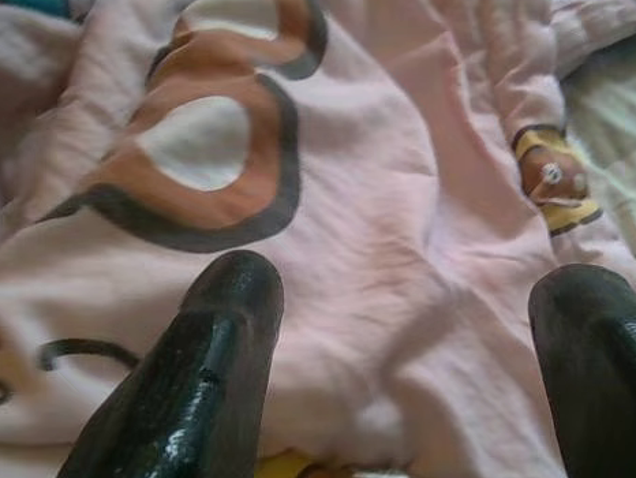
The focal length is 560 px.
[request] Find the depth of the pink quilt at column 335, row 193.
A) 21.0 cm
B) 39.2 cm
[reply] A)
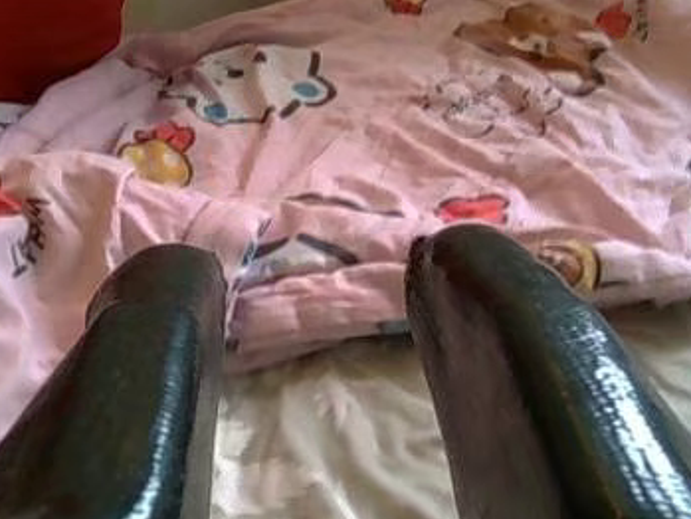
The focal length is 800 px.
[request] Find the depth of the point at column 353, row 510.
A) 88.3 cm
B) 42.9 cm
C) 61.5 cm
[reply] B)
